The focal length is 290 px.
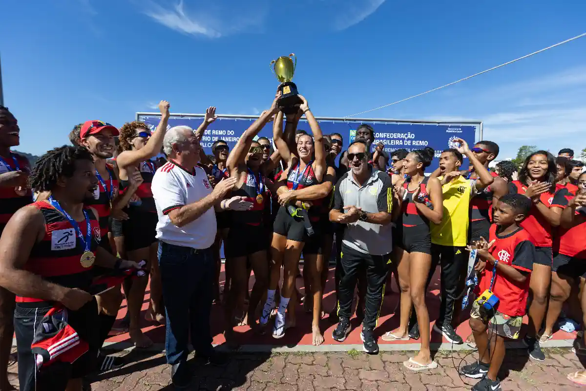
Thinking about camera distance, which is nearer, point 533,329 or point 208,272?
point 208,272

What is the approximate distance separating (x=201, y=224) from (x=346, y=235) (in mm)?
1753

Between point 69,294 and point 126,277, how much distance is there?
1.51 feet

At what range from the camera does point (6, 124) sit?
107 inches

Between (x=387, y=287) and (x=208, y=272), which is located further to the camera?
(x=387, y=287)

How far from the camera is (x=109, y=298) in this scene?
2.99 meters

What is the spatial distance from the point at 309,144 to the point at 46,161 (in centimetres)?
244

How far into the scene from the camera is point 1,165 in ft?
8.75

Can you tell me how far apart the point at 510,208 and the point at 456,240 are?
106 centimetres

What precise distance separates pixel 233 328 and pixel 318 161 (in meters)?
2.54

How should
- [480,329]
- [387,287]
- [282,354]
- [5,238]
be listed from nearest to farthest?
[5,238] < [480,329] < [282,354] < [387,287]

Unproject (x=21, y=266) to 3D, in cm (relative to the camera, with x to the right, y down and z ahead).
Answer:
(-153, 40, 162)

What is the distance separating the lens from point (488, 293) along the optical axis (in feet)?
8.66

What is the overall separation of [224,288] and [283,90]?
2991 millimetres

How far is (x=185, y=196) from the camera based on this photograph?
2.47 m

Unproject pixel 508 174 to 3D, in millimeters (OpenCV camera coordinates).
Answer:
(3383, -326, 4492)

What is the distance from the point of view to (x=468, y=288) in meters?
2.74

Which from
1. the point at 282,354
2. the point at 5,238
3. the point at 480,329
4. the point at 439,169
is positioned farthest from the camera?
the point at 439,169

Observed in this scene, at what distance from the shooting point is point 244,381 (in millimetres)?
2879

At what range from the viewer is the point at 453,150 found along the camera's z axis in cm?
376

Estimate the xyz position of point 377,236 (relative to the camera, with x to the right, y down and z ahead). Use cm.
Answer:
(96, 47, 327)

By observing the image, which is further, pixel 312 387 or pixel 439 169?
pixel 439 169

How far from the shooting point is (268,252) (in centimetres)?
387
